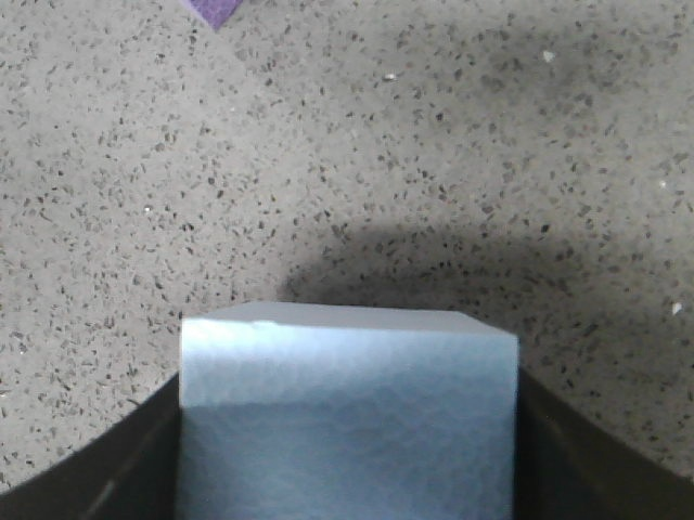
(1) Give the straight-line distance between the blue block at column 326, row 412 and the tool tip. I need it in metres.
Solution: That's about 0.02 metres.
